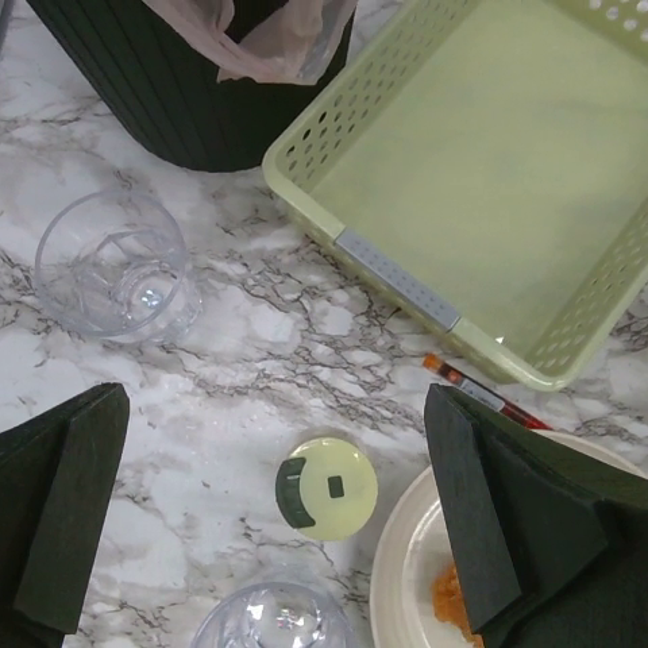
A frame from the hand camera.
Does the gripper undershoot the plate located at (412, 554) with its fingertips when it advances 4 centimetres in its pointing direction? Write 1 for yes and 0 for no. 0
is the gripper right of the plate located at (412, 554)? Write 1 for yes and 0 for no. 0
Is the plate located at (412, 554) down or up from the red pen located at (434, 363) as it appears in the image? down
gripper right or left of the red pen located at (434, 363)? left
